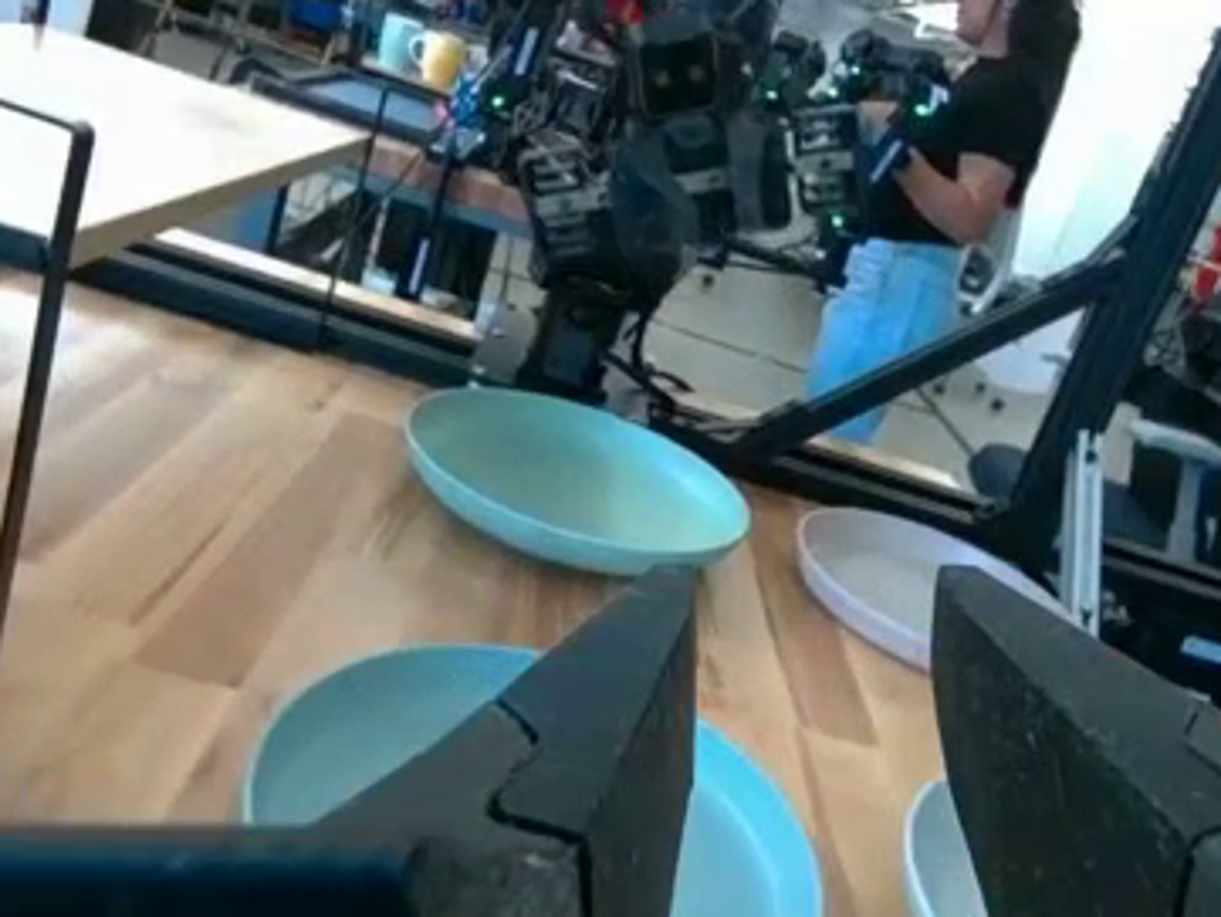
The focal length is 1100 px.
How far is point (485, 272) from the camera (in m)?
1.81
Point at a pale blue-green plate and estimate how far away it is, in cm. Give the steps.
Location: (576, 485)
Edge pixels: (408, 429), (738, 540)
Size in the image = sqrt((738 - 408)^2 + (540 - 429)^2) = 348 px
Real size: about 19.4 cm
Depth = focal length * real size / size in the image = 1100 * 19.4 / 348 = 61.3 cm
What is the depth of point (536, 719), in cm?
7.2
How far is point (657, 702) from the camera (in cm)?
7.7
